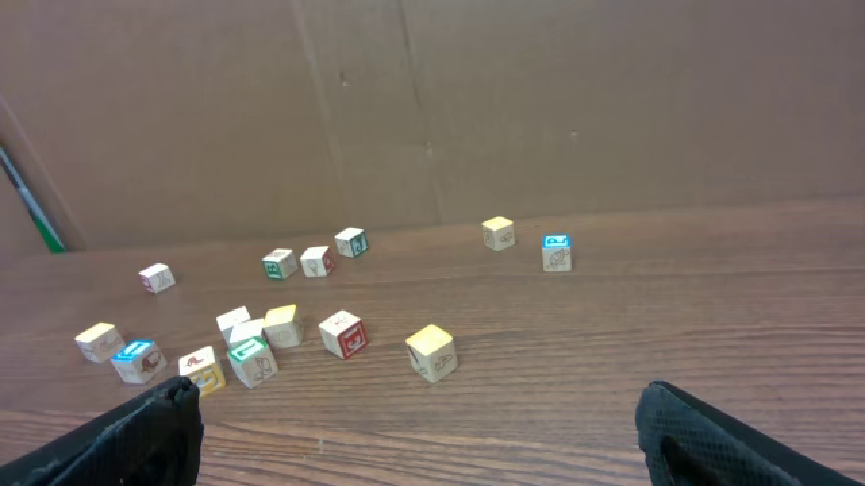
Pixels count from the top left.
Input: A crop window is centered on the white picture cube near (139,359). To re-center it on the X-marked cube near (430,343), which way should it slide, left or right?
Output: Right
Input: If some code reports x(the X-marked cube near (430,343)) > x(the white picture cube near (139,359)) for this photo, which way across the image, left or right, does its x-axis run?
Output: Right
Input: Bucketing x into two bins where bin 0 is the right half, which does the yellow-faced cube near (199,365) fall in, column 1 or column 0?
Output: Column 1
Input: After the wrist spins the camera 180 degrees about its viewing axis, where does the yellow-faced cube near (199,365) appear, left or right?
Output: Right
